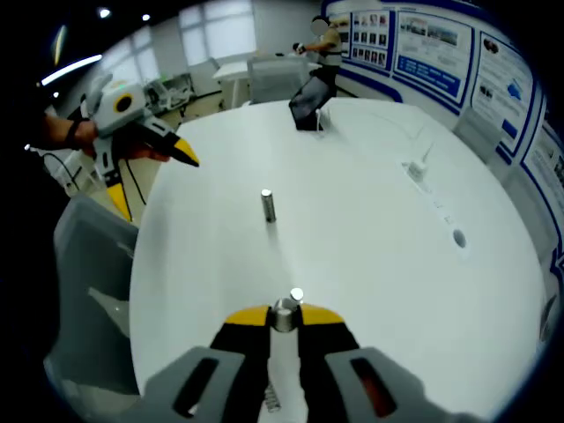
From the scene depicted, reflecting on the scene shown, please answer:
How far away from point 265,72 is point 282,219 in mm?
1246

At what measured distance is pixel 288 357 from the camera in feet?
0.547

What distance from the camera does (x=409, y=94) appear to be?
1.585 meters

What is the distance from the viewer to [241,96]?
179.5cm

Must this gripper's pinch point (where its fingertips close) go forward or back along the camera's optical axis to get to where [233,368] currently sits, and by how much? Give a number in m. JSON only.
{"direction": "back", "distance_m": 0.080}

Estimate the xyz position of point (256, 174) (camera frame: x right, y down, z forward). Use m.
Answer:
(-0.054, -0.084, 0.346)

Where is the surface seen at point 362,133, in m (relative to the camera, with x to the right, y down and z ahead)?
(0.214, -0.234, 0.441)

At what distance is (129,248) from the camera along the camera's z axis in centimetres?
26.7

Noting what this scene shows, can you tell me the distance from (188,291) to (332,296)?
192 millimetres

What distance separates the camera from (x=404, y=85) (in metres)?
1.571

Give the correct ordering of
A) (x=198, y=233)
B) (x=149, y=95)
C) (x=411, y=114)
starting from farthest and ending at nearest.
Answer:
(x=149, y=95) → (x=411, y=114) → (x=198, y=233)

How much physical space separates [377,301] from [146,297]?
1.078 ft

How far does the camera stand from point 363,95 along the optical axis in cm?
250.2

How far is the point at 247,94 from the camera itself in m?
2.037

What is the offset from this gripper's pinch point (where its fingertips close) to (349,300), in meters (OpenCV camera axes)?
(0.075, 0.040, 0.078)

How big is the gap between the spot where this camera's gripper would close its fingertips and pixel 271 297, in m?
0.095

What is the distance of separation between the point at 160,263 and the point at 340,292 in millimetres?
268

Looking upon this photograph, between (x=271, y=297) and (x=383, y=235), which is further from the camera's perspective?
(x=383, y=235)

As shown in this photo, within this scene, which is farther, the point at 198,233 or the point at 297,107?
the point at 297,107

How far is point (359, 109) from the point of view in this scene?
0.561m

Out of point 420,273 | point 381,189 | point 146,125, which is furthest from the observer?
point 381,189

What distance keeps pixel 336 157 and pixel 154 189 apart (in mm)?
415

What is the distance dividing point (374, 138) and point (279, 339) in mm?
498

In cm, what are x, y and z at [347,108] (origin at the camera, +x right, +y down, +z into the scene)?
(22.6, -39.7, 56.0)

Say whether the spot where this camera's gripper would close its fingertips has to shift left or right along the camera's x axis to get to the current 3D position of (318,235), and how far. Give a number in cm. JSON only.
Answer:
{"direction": "right", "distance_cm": 4.4}

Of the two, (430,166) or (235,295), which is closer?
(235,295)

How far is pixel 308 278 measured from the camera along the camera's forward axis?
0.224 meters
